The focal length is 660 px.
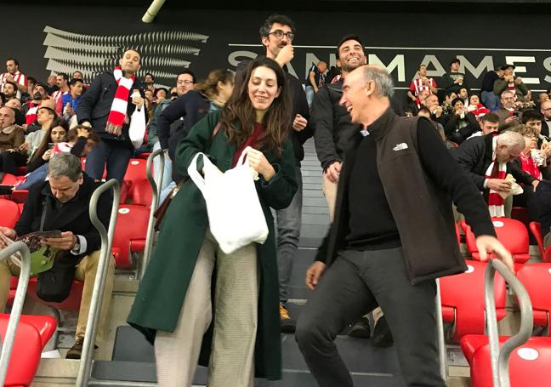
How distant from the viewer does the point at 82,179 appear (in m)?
3.46

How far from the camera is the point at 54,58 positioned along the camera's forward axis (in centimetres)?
1323

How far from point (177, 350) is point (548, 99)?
942 centimetres

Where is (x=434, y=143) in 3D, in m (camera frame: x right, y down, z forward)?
(0.54, -0.17, 2.25)

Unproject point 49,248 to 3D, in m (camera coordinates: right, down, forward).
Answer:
(-1.06, 0.26, 3.12)

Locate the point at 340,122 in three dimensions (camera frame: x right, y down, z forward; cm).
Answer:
(34, -37, 346)

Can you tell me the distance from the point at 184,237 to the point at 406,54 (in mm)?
11572

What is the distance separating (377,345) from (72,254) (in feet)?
4.96

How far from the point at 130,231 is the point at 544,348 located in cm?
240

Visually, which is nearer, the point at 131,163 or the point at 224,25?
the point at 131,163

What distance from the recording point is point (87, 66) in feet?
43.0

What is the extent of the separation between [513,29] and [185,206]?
40.5ft

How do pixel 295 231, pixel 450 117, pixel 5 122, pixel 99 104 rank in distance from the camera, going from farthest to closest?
1. pixel 450 117
2. pixel 5 122
3. pixel 99 104
4. pixel 295 231

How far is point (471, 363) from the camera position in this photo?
2521 millimetres

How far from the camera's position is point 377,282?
85.4 inches

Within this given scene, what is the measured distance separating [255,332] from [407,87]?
11.0 meters

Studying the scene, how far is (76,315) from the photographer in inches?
136

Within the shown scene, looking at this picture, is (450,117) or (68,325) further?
(450,117)

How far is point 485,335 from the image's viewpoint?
2857 millimetres

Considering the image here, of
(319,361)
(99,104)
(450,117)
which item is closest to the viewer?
(319,361)

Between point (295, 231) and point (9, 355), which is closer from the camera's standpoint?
point (9, 355)

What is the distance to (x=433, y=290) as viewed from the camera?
7.06ft

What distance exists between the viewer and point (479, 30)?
43.1 ft
